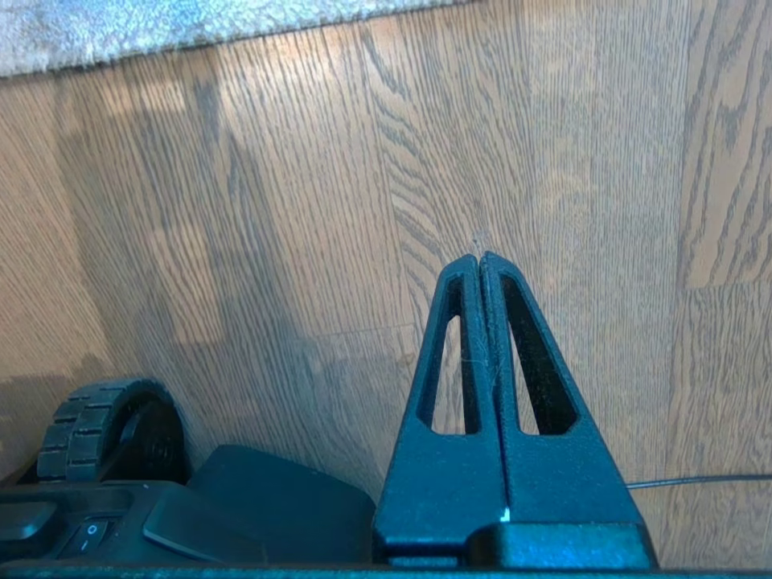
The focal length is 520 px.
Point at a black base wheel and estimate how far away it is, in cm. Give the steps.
Pixel: (112, 439)
Endpoints: (47, 429), (182, 430)
Size in pixels = sqrt((182 - 47)^2 + (430 - 429)^2) = 135 px
Physical size: about 12.6 cm
Depth = focal length * physical size / size in pixels = 520 * 12.6 / 135 = 48.5 cm
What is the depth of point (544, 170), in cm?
44.0
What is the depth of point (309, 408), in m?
0.55
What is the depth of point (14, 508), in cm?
34.7
